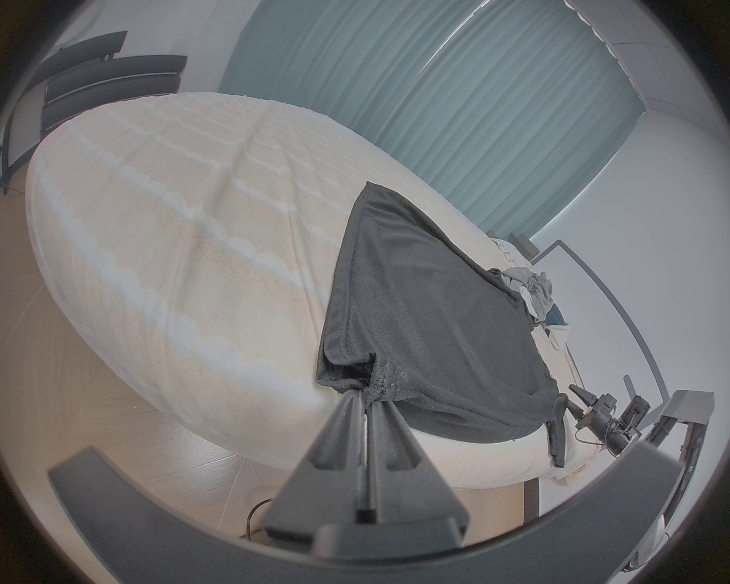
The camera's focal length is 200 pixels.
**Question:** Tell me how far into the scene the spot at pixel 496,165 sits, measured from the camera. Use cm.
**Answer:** 123.0 cm.

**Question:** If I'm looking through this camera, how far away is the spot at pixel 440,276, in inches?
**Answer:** 11.0 in.

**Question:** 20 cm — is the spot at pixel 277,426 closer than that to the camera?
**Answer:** Yes.

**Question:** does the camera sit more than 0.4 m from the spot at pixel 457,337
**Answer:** No.

